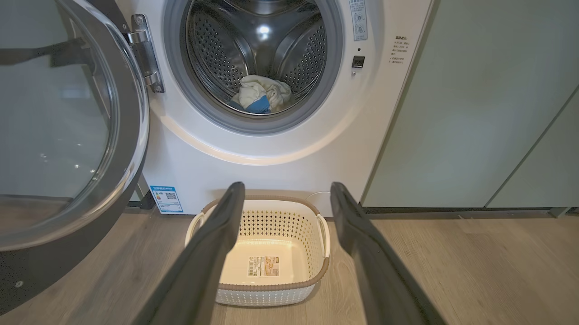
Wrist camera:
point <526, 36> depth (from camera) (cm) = 38.9
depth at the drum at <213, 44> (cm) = 66.3
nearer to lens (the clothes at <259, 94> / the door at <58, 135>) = door
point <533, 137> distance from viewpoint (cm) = 53.1
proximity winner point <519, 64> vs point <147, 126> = point <147, 126>
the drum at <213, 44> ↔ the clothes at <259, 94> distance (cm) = 22.8
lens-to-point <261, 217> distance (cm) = 60.5
